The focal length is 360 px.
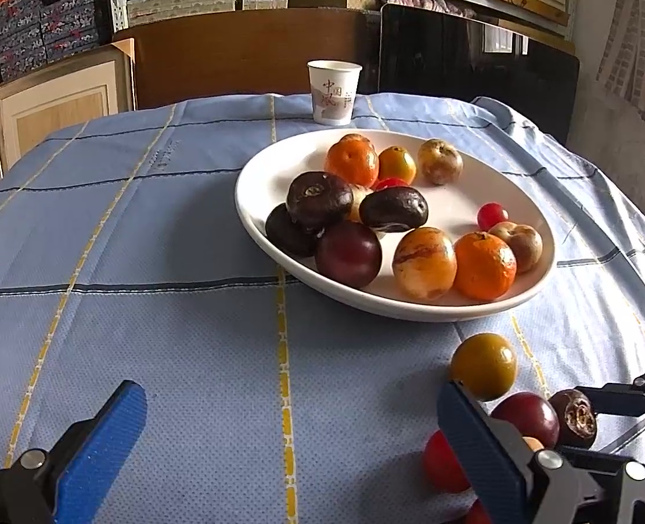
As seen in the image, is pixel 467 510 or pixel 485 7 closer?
pixel 467 510

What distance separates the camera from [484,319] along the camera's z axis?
0.719 ft

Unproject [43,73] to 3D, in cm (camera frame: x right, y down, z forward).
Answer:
(-99.0, -72.4, 87.3)

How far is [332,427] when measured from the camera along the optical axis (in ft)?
0.532

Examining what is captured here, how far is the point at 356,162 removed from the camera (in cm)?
28.5

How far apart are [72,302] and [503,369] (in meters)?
0.272

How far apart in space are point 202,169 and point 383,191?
22.7 cm

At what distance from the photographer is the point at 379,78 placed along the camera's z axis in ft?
3.773

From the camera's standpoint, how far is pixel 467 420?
0.294 feet

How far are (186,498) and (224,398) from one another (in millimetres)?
57

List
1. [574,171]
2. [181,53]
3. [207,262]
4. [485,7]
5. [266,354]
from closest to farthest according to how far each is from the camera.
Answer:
[266,354] → [207,262] → [574,171] → [181,53] → [485,7]

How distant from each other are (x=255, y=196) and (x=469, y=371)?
0.628 ft

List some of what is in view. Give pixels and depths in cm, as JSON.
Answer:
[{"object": "paper cup", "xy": [334, 92], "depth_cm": 43.7}]

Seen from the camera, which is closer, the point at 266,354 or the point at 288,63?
the point at 266,354

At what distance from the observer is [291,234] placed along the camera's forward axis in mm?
224

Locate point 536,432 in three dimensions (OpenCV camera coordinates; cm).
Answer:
(10.1, 7.6, 13.0)

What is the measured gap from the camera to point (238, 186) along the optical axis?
0.251 metres

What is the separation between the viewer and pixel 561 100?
1.220 meters
